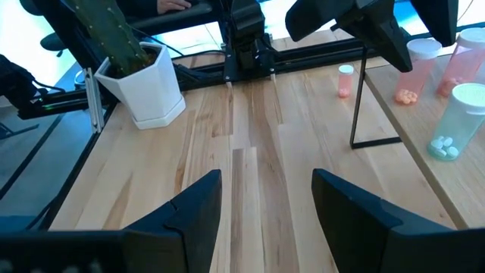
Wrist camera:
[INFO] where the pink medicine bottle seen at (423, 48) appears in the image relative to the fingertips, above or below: Above
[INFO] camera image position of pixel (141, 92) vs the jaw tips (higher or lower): Higher
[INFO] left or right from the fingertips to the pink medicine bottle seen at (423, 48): Right
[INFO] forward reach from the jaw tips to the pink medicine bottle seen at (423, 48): 13.5 cm
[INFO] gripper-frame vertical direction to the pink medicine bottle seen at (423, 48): Up
